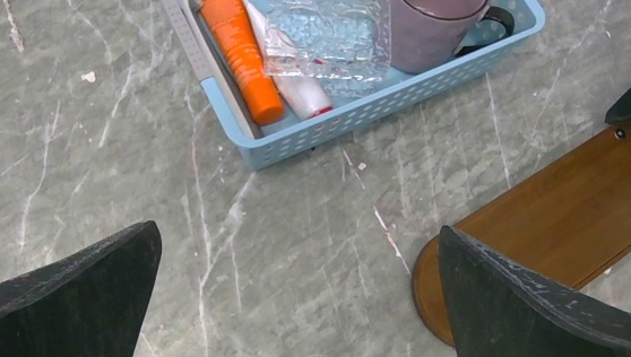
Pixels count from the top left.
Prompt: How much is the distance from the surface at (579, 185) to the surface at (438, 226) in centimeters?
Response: 13.5 cm.

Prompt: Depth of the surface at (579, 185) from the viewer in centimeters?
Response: 44.0 cm.

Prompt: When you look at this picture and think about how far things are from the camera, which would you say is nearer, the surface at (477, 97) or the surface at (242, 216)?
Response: The surface at (242, 216).

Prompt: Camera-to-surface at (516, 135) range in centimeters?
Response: 47.8 cm.

